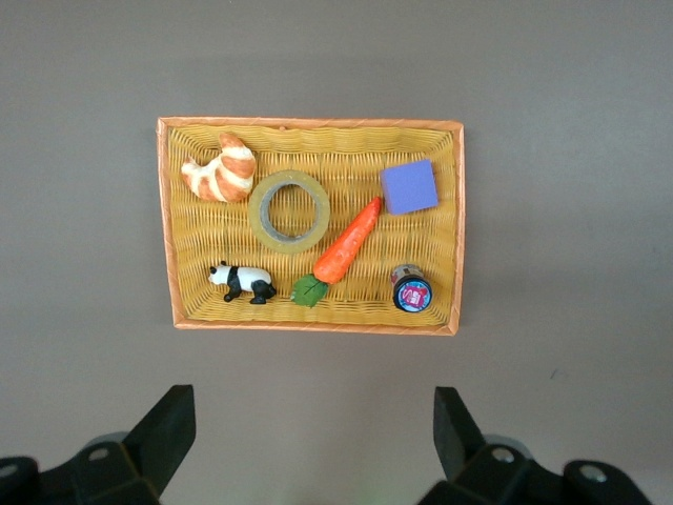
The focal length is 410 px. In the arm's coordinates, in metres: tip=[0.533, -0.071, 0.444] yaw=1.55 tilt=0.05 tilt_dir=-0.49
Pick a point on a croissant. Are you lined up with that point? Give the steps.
Croissant: at (220, 168)
Spot straight below the gripper: (339, 263)
Offset right in the picture ≈ -0.157 m
Offset up in the picture ≈ 0.132 m
Picture right, in the arm's axes = (cos(yaw), sin(yaw)) = (cos(1.55), sin(1.55)) = (0.021, 1.000)
Picture up, in the arm's axes = (-sin(yaw), cos(yaw)) = (-1.000, 0.021)
Move = offset right × picture right + offset up × picture up = -0.157 × (0.021, 1.000) + 0.132 × (-1.000, 0.021) = (-0.135, -0.154) m
New position = tip + move = (0.533, -0.071) + (-0.135, -0.154) = (0.398, -0.225) m
Length of the move = √((-0.135)² + (-0.154)²) = 0.205 m
Lined up (within 0.02 m)? 0.205 ≥ 0.02, so no
